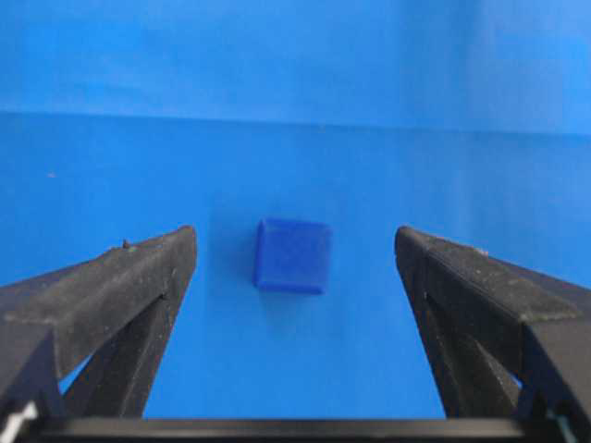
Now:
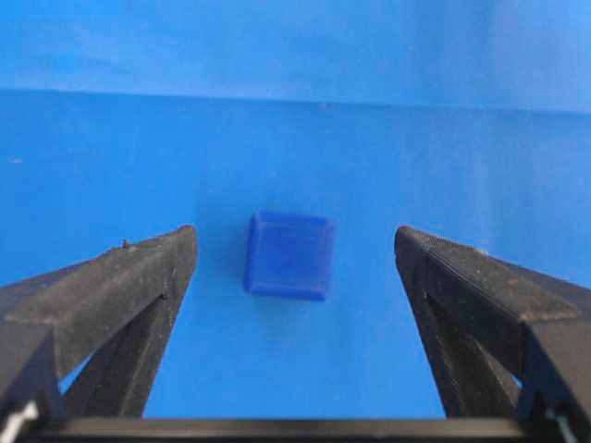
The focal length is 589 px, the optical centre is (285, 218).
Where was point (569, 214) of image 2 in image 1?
[540, 222]
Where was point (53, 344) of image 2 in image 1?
on the gripper
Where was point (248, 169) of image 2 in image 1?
[253, 183]
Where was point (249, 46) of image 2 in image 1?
[253, 74]
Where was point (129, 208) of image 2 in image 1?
[146, 218]
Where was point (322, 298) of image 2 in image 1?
[322, 294]
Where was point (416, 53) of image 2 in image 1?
[402, 80]
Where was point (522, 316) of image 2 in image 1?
on the gripper
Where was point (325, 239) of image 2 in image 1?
[324, 242]
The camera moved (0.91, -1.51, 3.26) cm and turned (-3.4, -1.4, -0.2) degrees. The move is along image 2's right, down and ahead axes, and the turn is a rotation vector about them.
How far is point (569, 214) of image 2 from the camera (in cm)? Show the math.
Same point in image 1: (540, 222)
Lens distortion: small
Corrected for the turn = (540, 222) rotated by (3.4, 1.4, 0.2) degrees = (558, 188)
Shift in y = 188 - 214 = -26 px
Pixels from centre = 188 - 218 = -30 px
Depth = (focal length × move down - pixels from centre × move ahead) / shift = (589 × (-1.51) - (-30) × 3.26) / (-26) = (-889.39 - (-97.8)) / (-26) = -791.59 / (-26) = 30.4 cm
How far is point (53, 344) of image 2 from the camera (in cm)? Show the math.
Same point in image 1: it moves with the camera, so can't triangulate
Depth by eye ≈ 9.1 cm
